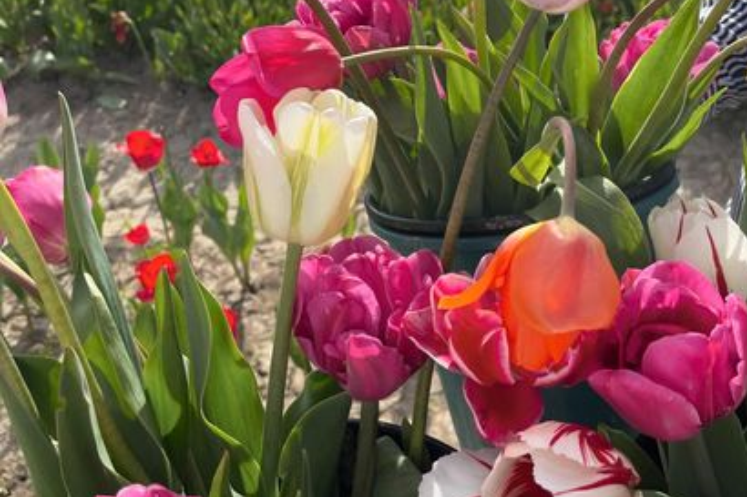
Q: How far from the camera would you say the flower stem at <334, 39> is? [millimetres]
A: approx. 787 millimeters
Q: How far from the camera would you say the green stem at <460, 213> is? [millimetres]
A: approx. 717 millimeters
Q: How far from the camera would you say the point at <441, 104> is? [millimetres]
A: approx. 946 millimeters
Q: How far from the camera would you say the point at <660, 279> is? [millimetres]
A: approx. 683 millimeters
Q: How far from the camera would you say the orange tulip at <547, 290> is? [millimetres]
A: approx. 606 millimeters
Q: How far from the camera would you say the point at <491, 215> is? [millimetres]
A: approx. 963 millimeters
